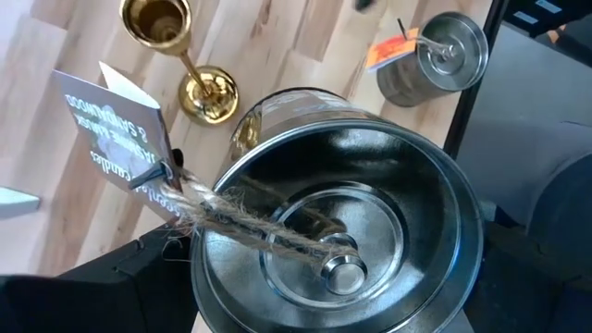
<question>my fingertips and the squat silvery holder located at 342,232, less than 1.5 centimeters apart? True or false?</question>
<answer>False</answer>
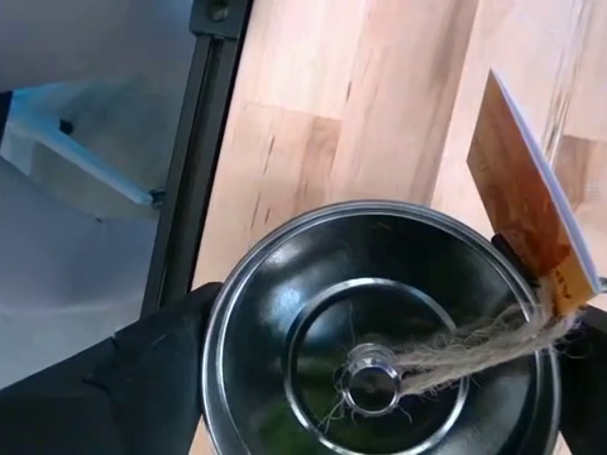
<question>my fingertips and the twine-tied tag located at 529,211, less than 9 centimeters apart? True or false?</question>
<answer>True</answer>
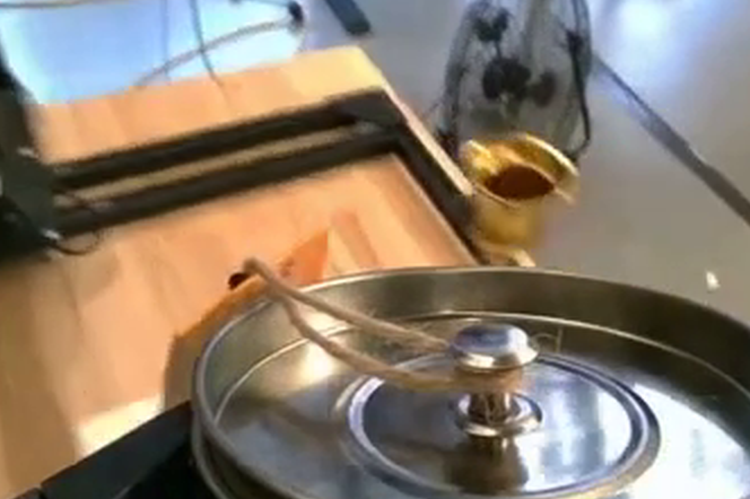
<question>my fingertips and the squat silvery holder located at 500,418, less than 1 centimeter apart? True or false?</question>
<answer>False</answer>
